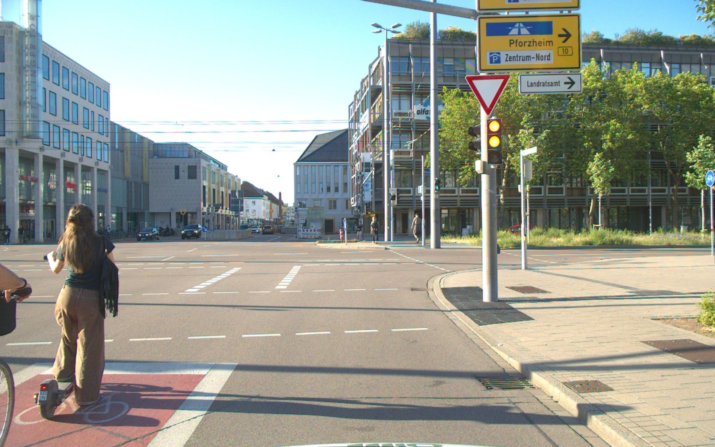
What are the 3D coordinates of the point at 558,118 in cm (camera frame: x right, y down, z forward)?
(1909, -946, 5895)

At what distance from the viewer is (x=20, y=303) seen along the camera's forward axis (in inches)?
128

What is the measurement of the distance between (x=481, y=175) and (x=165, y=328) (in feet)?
199

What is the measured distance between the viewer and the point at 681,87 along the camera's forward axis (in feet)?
190

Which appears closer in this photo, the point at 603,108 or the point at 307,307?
the point at 307,307

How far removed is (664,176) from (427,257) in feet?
191

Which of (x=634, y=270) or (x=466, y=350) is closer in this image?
(x=466, y=350)

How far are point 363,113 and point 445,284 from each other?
59092 millimetres

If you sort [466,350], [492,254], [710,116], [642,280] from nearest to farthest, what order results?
[466,350], [642,280], [492,254], [710,116]

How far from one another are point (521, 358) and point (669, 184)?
2820 inches

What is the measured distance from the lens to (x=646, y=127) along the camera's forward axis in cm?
7080

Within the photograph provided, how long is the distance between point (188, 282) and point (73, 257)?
33.4 ft

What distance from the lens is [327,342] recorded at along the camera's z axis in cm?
750

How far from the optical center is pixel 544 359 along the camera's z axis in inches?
257

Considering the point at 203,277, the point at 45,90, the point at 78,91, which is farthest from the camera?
the point at 78,91

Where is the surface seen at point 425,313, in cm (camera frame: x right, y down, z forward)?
(102, 146, 985)

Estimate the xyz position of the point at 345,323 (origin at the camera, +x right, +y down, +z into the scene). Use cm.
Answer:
(-26, 147, 894)

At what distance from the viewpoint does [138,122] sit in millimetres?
32913

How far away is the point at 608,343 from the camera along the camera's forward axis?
7.25 m

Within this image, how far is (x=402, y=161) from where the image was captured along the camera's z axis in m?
66.9

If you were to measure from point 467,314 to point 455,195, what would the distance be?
192ft

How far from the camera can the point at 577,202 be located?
6942 cm

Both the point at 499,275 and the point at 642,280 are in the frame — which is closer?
the point at 642,280
